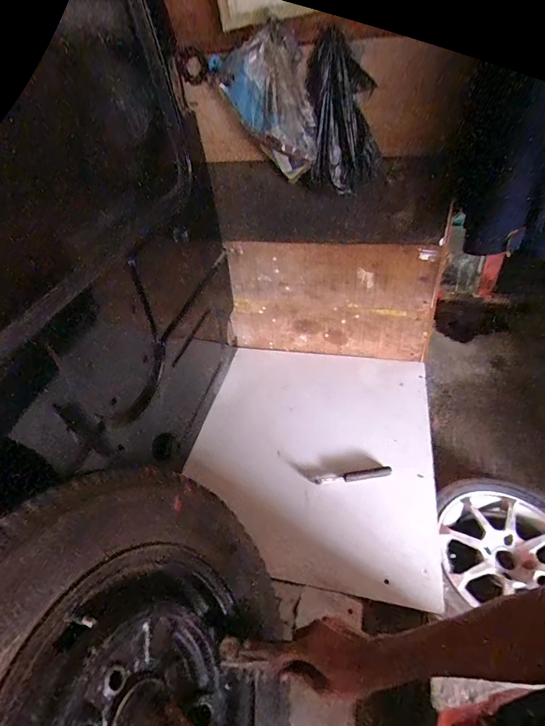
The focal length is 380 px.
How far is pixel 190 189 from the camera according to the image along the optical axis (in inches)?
32.39

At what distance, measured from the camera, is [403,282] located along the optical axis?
89.4 cm

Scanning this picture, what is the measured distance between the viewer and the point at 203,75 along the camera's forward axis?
72.0cm

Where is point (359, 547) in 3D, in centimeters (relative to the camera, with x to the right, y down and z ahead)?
(17.2, 36.3, 74.7)

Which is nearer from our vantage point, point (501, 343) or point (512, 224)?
point (512, 224)

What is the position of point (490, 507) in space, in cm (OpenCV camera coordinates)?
(71.1, 47.2, 123.9)

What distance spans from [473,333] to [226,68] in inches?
77.89

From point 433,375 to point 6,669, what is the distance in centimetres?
186.7

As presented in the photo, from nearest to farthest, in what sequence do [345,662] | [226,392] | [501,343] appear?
[345,662]
[226,392]
[501,343]

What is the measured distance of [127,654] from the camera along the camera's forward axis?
0.41 meters

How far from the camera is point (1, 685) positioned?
0.990 feet

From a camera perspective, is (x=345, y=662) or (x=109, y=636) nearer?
(x=109, y=636)

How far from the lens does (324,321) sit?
105.2 cm

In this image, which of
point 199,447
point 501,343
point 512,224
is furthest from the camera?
point 501,343

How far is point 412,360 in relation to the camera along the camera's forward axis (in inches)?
41.86

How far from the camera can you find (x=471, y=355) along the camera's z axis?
1.90 m

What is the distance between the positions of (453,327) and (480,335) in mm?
157

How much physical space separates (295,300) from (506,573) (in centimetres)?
99.1

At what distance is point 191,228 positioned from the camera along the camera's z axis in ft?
2.90

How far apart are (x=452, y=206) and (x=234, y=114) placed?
1.485 ft

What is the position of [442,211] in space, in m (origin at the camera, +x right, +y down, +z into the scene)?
(0.338, -0.303, 0.758)
